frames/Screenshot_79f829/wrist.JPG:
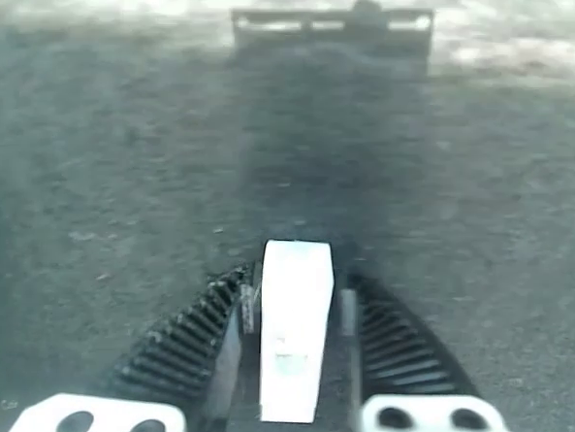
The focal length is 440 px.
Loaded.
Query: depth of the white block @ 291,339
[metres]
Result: Its depth is about 0.114 meters.
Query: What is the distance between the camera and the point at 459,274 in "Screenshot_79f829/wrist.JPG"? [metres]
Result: Estimated at 0.117 meters.
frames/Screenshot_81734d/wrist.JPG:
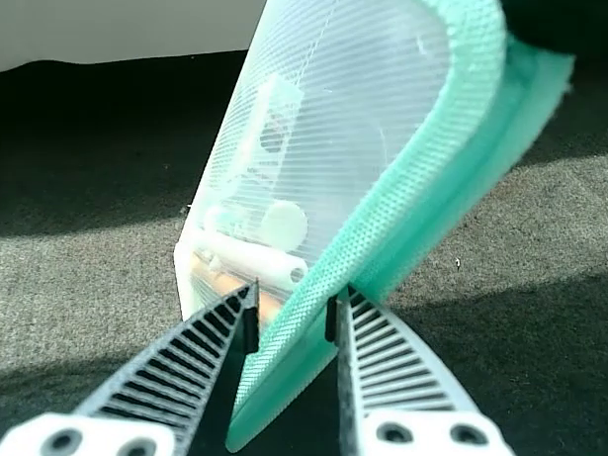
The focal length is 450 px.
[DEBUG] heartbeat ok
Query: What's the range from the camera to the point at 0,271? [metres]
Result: Approximately 0.315 meters.
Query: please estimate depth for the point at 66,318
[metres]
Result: I'd estimate 0.288 meters.
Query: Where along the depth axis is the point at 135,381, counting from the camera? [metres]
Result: 0.087 meters or so.
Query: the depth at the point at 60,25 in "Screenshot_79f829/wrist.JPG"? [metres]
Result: About 0.085 meters.
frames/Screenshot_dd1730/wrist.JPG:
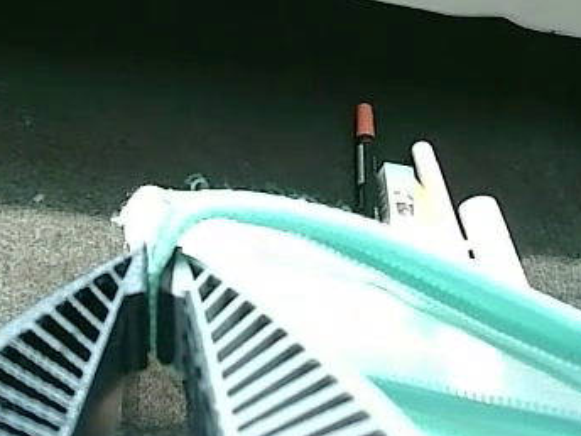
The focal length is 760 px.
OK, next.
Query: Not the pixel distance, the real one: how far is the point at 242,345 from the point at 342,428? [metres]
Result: My estimate is 0.020 meters.
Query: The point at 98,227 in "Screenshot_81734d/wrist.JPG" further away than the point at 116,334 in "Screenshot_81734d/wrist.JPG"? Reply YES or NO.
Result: YES
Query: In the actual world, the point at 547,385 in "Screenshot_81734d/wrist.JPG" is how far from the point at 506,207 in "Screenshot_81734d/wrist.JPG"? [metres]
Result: About 0.137 meters apart.
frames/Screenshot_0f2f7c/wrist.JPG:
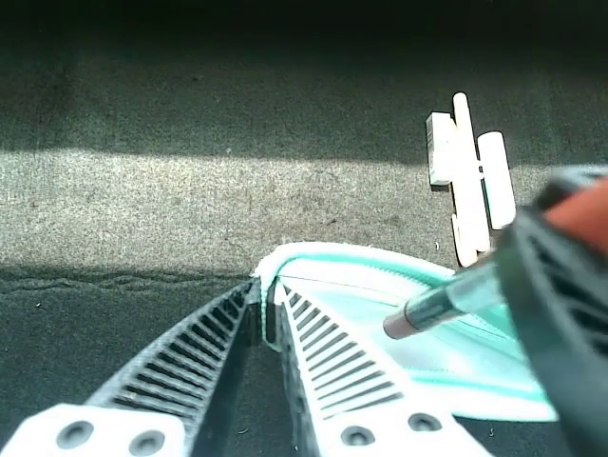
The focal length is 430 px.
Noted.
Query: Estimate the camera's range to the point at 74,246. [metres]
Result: Depth: 0.313 meters.
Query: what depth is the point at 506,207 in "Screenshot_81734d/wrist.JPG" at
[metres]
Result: 0.336 meters or so.
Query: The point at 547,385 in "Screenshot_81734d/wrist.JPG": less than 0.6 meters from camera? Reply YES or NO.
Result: YES
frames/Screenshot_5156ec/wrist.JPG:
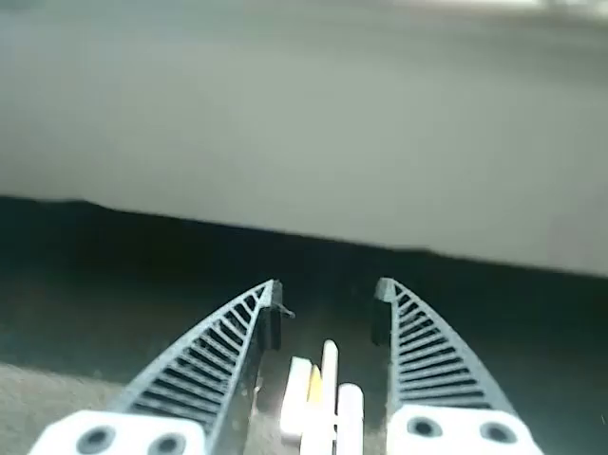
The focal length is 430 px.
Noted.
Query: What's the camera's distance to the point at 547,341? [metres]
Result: Maybe 0.421 meters.
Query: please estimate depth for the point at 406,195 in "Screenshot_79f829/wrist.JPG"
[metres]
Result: 0.104 meters.
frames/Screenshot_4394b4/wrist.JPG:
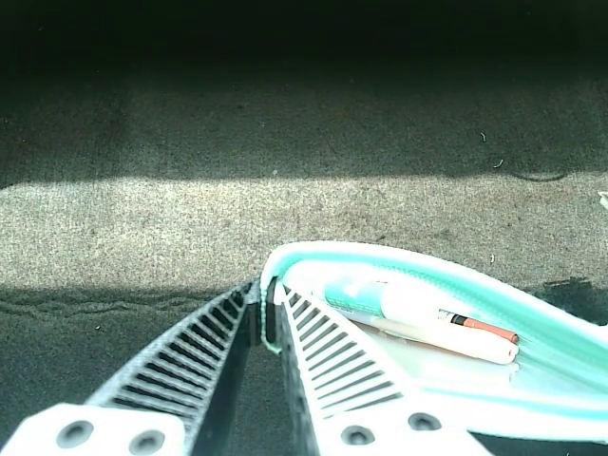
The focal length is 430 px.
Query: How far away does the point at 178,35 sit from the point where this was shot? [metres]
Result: Somewhere near 0.345 meters.
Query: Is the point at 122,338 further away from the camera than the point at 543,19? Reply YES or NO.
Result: NO
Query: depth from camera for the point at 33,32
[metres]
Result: That's 0.347 meters.
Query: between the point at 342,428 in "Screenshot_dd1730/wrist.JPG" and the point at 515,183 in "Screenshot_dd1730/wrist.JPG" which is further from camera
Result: That would be the point at 515,183 in "Screenshot_dd1730/wrist.JPG".
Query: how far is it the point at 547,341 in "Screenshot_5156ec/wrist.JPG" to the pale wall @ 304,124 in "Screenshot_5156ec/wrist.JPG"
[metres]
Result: Roughly 0.314 meters in a straight line.
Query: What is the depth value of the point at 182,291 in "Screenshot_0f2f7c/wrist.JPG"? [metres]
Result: About 0.309 meters.
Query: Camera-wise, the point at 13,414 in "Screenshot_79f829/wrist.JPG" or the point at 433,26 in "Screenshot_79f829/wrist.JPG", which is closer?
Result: The point at 433,26 in "Screenshot_79f829/wrist.JPG" is in front.
